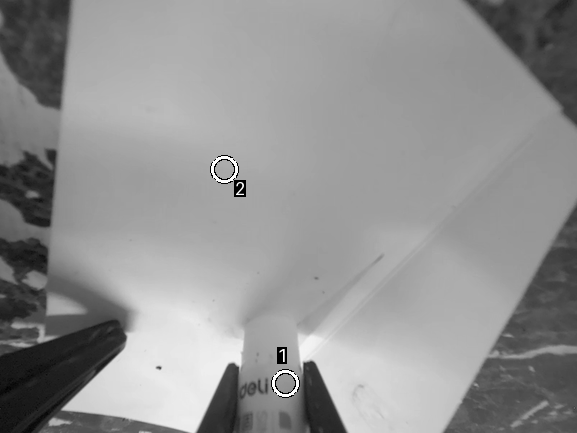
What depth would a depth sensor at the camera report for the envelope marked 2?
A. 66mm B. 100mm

A. 66mm

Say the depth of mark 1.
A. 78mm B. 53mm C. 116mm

A. 78mm

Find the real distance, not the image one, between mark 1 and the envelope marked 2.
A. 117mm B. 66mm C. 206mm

B. 66mm

